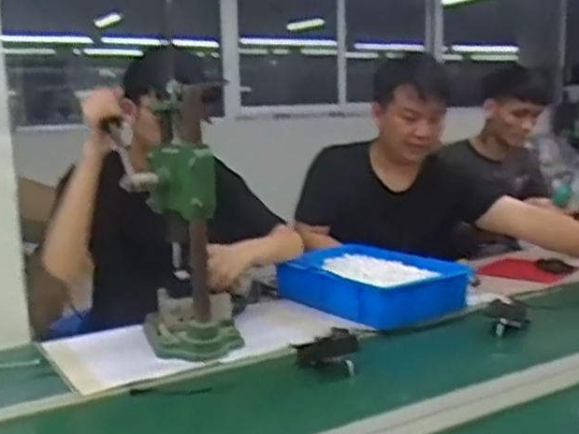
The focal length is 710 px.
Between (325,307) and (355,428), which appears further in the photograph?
(325,307)

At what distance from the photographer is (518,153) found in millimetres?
2052

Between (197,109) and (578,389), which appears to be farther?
(197,109)

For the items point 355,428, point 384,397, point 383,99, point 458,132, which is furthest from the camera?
point 458,132

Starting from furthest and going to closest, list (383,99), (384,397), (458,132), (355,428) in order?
1. (458,132)
2. (383,99)
3. (384,397)
4. (355,428)

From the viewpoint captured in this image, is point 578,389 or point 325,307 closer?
point 578,389

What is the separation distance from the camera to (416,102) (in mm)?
1659

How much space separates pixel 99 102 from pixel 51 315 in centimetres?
116.0

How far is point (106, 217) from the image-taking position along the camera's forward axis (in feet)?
4.861

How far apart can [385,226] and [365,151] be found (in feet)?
0.784

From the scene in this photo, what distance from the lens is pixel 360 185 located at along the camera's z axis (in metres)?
1.873

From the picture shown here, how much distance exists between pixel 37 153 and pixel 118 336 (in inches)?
42.54

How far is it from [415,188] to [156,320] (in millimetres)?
774

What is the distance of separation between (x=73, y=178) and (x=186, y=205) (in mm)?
330

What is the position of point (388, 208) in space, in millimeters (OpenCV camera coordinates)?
(257, -23, 1849)

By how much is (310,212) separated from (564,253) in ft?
2.236

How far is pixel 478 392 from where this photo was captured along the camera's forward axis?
1069 millimetres

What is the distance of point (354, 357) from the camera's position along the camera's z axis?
1.216m

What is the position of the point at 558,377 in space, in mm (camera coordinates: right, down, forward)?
(422, 251, 1125)

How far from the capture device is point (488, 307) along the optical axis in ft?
4.617

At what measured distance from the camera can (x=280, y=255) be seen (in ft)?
5.175

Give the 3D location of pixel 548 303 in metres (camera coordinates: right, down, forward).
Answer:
(0.529, 0.177, 1.464)

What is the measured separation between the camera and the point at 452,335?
1328 millimetres
